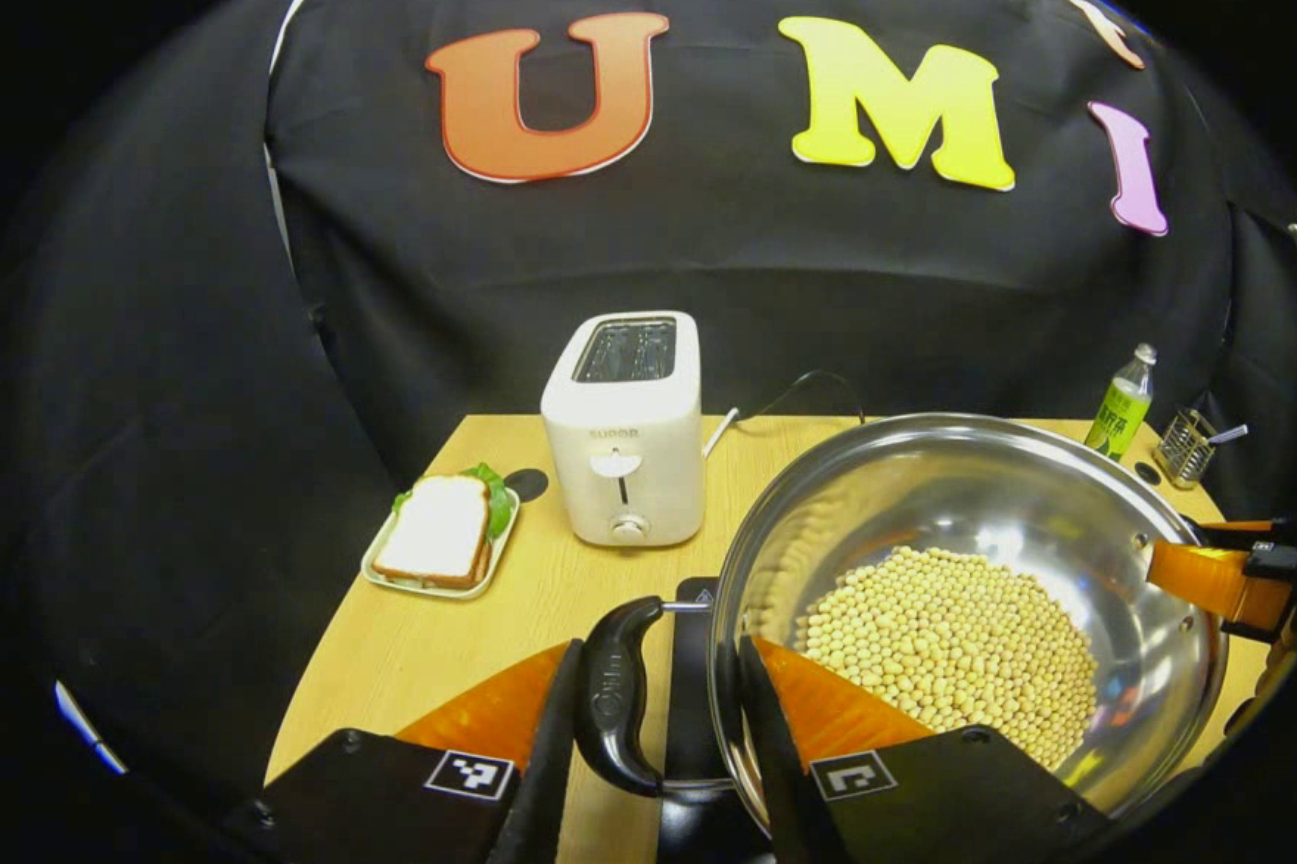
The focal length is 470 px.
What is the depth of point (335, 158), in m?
0.40
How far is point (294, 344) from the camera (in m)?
0.51
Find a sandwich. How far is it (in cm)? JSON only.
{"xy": [441, 534], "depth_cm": 39.1}
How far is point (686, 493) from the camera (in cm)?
38.7
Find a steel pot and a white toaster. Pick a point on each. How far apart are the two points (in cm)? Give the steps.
Steel pot: pixel (991, 490), depth ≈ 22.6 cm
White toaster: pixel (625, 431), depth ≈ 33.8 cm
Difference across the image ≈ 22.1 cm
Depth difference = 33.8 − 22.6 = 11.2 cm
Straight-line distance = √(difference across the image² + depth difference²) = √(22.1² + 11.2²) = 24.8 cm
